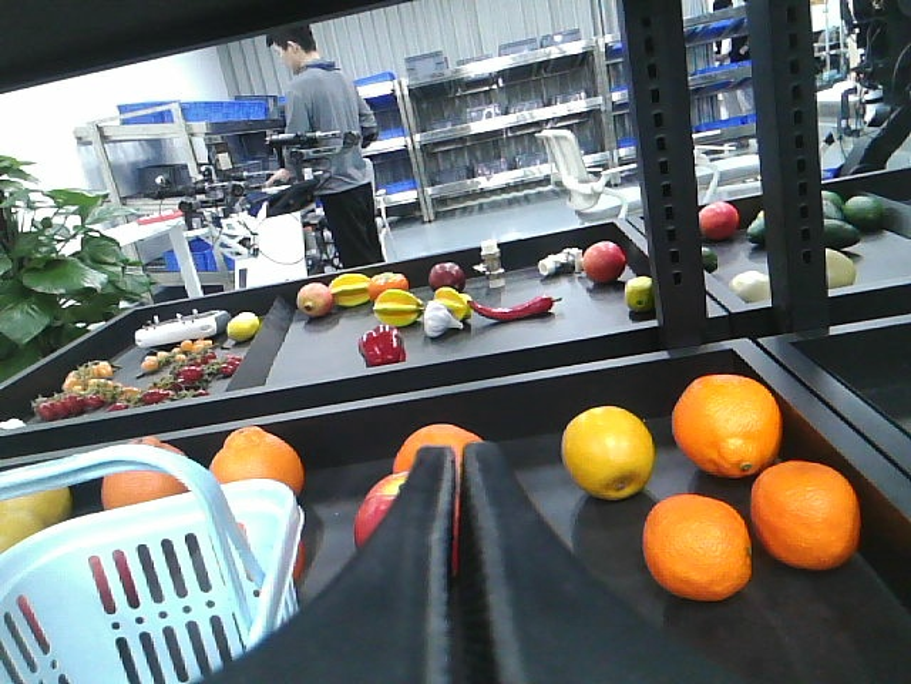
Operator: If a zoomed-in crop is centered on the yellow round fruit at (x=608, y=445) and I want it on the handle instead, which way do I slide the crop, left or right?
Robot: left
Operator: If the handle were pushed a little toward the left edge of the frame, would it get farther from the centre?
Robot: yes
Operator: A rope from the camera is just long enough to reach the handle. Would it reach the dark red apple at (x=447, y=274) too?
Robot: no
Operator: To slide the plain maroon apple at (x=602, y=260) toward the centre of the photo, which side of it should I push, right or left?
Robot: right
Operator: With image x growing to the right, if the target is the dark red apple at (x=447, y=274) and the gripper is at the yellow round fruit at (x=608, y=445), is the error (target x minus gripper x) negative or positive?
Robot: negative
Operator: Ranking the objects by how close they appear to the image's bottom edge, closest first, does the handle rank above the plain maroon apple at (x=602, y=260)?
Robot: yes
